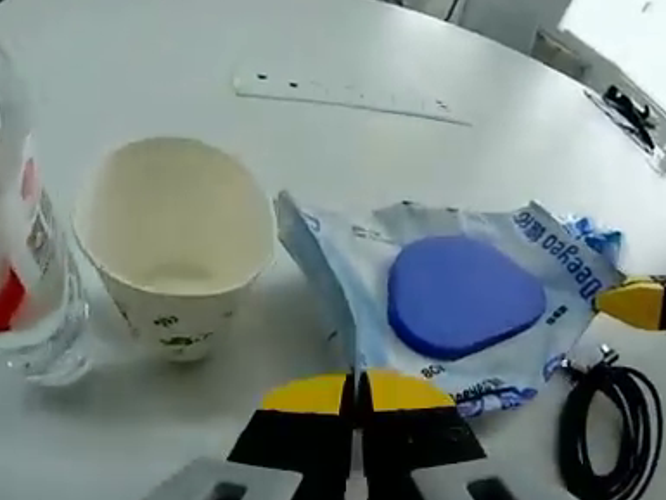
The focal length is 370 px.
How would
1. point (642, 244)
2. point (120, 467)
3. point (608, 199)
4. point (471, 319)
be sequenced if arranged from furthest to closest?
point (608, 199)
point (642, 244)
point (471, 319)
point (120, 467)

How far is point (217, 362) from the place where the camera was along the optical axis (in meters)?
0.161

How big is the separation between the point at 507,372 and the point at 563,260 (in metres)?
0.098

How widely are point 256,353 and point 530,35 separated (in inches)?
71.08

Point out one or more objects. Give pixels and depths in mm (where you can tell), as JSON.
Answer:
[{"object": "white table", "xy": [312, 26], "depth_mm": 480}, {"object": "white power strip", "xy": [346, 99], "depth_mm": 352}, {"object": "coiled black cable", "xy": [604, 429]}, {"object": "paper cup", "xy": [179, 241]}]

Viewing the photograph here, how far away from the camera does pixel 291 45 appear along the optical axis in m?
0.409

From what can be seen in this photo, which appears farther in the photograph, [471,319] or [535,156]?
[535,156]

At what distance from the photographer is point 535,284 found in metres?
0.189

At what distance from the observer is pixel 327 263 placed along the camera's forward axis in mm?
148

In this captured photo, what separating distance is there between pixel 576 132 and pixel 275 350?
0.729 metres

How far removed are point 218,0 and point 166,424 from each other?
0.584 m

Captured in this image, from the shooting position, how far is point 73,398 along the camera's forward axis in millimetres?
124

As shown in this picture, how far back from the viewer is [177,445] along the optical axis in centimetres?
13.1

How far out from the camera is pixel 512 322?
165 millimetres

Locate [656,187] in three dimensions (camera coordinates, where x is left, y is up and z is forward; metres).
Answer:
(-0.802, 0.129, 0.630)

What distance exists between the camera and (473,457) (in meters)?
0.065

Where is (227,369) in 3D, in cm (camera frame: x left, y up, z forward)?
(5.0, -5.7, 16.1)

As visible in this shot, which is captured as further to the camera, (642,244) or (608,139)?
(608,139)
